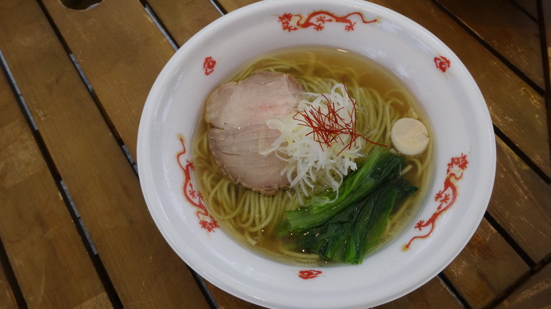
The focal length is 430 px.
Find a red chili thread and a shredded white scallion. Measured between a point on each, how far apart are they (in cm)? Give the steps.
Red chili thread: pixel (331, 124), depth: about 29.0 cm
Shredded white scallion: pixel (311, 150), depth: about 28.2 cm
Offset in the image plane: about 2.3 cm
Depth offset = 29.0 - 28.2 = 0.8 cm
Distance = sqrt(offset in the image plane^2 + depth offset^2) = sqrt(2.3^2 + 0.8^2) = 2.4 cm
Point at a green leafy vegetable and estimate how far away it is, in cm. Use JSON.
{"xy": [351, 211], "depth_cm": 28.1}
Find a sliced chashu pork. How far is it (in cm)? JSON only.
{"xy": [250, 128], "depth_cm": 30.2}
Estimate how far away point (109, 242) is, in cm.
28.4
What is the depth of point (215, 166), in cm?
29.9
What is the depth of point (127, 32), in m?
0.34
